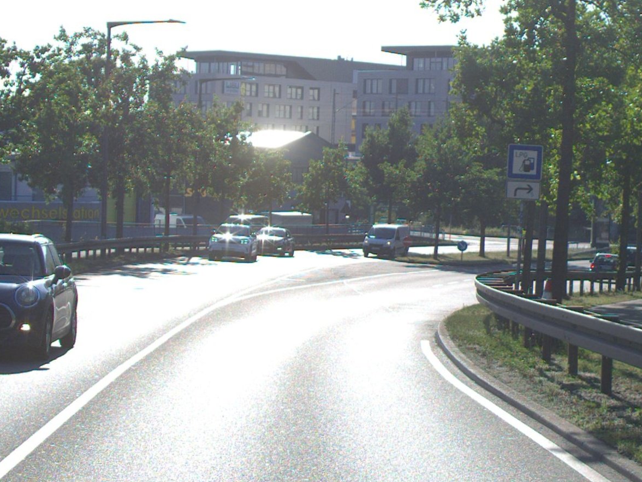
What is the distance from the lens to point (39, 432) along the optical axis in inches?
552

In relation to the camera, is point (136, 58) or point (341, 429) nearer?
point (341, 429)

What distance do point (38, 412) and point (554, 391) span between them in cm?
486

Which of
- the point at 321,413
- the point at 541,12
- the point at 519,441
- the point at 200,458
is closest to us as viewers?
the point at 200,458

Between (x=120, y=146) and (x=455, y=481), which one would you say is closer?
(x=455, y=481)

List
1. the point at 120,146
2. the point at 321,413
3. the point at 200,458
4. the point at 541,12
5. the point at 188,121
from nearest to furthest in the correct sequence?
the point at 200,458
the point at 321,413
the point at 541,12
the point at 120,146
the point at 188,121

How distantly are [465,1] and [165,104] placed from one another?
5220 centimetres

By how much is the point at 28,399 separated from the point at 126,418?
172 cm

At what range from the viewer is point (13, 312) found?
21.7 metres

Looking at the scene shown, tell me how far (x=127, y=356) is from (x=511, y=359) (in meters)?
4.53

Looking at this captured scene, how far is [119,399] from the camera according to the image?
16.7 m

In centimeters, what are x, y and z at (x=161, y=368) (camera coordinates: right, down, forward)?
(-173, 138, 2032)

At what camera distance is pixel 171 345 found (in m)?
24.4

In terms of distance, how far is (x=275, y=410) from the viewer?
52.1ft

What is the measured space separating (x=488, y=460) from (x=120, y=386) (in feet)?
19.9

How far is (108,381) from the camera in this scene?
18.6m

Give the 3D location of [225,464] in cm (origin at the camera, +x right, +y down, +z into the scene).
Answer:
(-63, 146, 1228)

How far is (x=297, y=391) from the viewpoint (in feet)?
58.5

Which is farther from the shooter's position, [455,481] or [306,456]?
[306,456]

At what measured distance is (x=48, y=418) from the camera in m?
15.0

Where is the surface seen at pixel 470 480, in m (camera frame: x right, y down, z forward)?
(0.93, 1.49, 11.68)

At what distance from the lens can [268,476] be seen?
38.3 feet

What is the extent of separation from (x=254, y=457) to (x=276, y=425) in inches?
80.5
